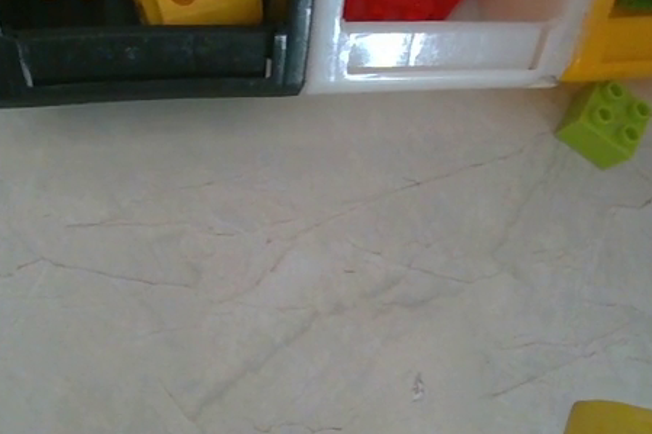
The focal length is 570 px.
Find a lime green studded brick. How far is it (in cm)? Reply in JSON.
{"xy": [604, 122], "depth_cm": 26.6}
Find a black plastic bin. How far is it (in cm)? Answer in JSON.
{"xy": [63, 50], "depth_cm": 20.4}
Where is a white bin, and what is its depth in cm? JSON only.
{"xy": [510, 35], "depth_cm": 24.2}
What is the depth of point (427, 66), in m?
0.239
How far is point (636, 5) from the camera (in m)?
0.309
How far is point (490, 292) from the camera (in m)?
0.258
